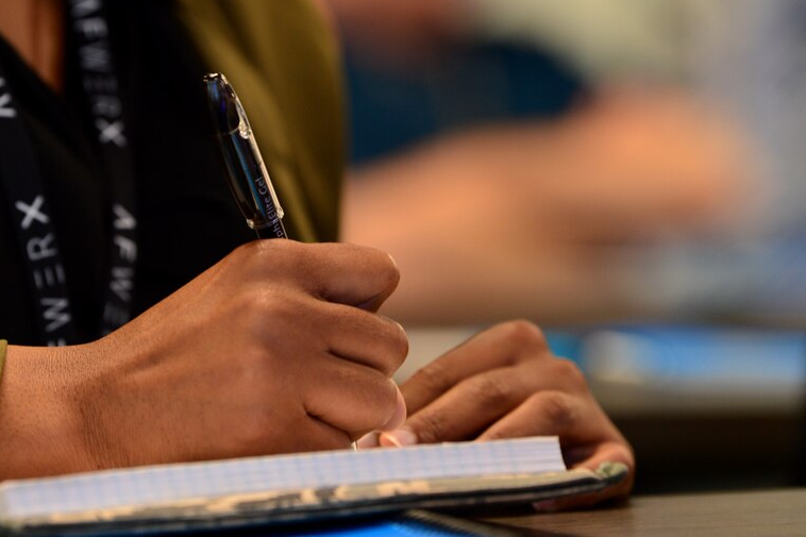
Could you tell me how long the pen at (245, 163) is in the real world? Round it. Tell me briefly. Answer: I'd say 0.14 metres.
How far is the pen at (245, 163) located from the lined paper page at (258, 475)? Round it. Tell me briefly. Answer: 0.12 metres or so.
